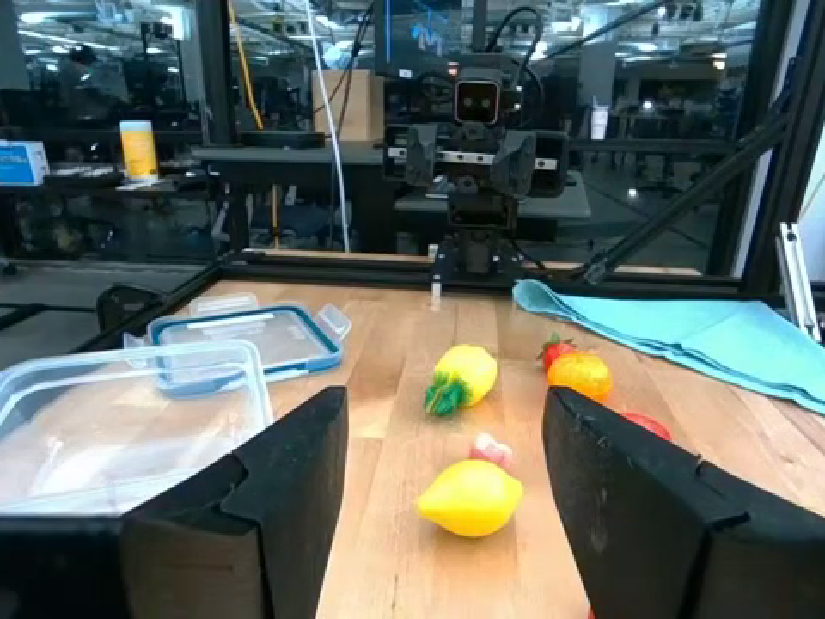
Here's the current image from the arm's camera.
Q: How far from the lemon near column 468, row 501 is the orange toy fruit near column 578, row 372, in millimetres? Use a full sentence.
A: The straight-line distance between the orange toy fruit near column 578, row 372 and the lemon near column 468, row 501 is 198mm.
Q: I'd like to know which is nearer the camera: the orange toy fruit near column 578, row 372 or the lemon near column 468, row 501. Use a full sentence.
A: Between the orange toy fruit near column 578, row 372 and the lemon near column 468, row 501, the lens is nearest to the lemon.
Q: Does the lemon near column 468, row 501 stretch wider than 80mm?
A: No.
